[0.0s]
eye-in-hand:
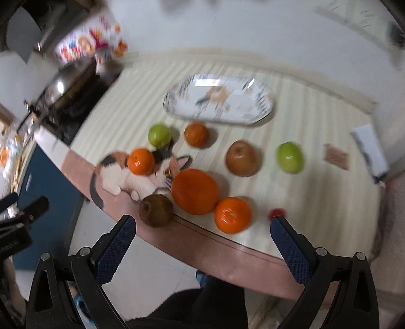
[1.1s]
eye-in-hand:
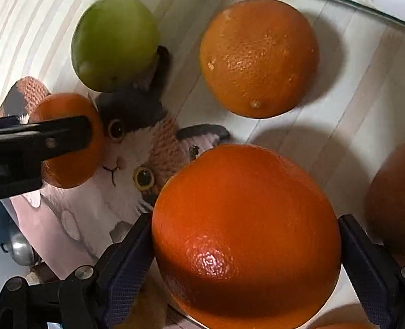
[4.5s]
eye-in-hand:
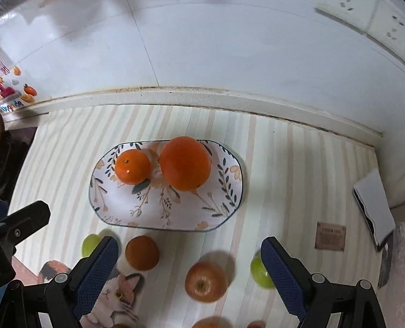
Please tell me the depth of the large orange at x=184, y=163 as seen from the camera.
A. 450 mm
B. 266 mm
B

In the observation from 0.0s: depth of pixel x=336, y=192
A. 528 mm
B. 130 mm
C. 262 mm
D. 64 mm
C

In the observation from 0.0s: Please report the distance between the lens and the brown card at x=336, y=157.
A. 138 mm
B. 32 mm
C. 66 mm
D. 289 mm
D

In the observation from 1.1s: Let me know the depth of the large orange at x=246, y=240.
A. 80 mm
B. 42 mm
A

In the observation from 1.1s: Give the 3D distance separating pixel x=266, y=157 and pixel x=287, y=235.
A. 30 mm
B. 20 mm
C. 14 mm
A

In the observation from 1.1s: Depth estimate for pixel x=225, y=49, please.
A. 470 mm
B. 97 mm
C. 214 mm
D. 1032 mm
B

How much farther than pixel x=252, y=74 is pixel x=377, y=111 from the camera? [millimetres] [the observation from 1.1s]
20 mm

